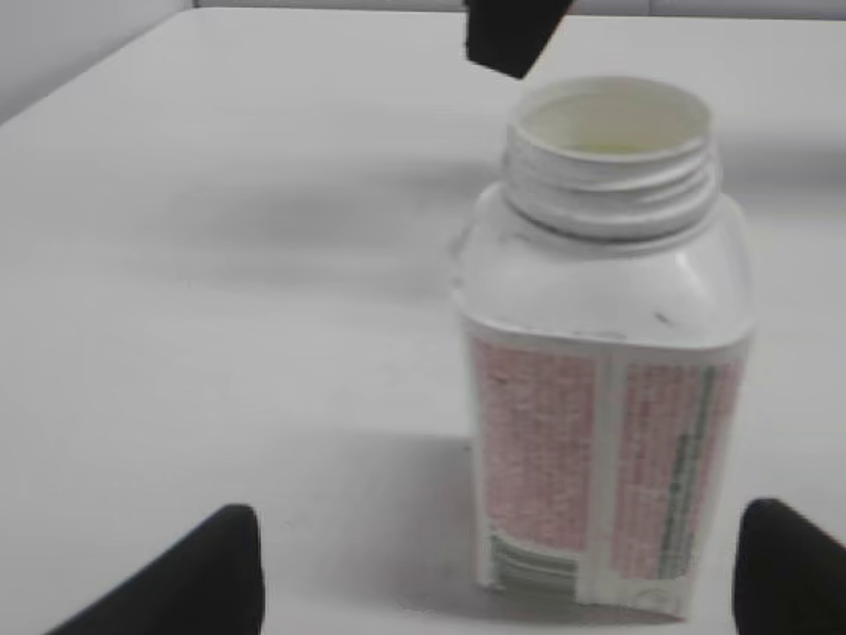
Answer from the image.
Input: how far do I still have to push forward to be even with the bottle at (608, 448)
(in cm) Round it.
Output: 4 centimeters.
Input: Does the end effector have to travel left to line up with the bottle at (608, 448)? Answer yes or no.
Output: No.
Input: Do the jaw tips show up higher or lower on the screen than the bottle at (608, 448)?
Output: Lower.
